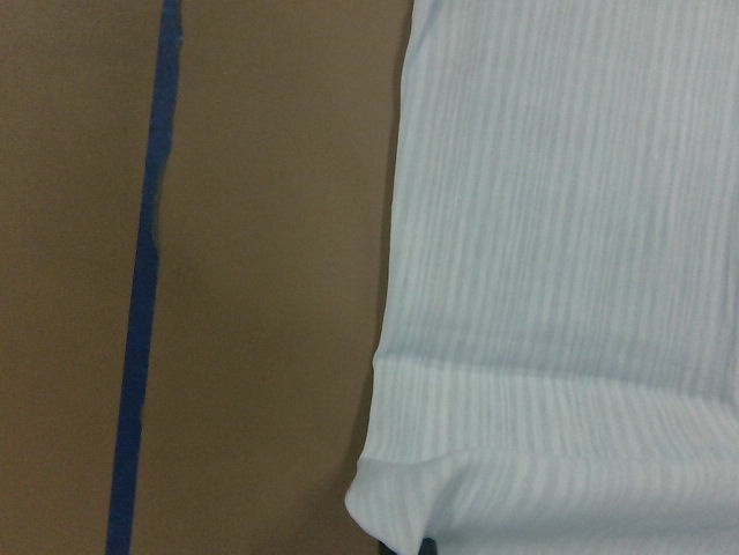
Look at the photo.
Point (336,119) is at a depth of 217 mm.
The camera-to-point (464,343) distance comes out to 215 mm.
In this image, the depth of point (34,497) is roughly 213 mm.
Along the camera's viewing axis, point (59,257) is 215 mm out.
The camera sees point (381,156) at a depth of 217 mm.
